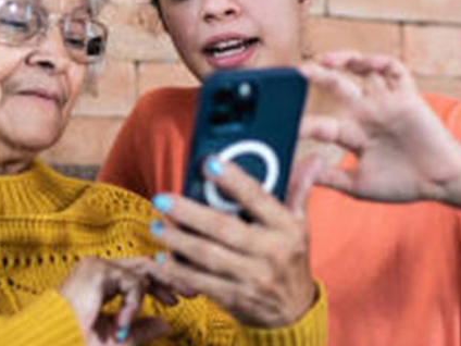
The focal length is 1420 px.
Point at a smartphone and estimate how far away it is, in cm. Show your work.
Position in the image: (246, 130)
Opposite edges: (203, 202), (283, 68)
Size in the image = √((283 − 203)² + (202 − 68)²) = 156 px
True size ≈ 10.5 cm
Distance from the camera = focal length × true size / size in the image = 1420 × 10.5 / 156 = 95.6 cm
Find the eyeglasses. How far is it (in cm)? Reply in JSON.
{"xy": [34, 24], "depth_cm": 119.3}
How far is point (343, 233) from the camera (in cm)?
122.2
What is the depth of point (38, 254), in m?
1.16
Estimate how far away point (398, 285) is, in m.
1.20
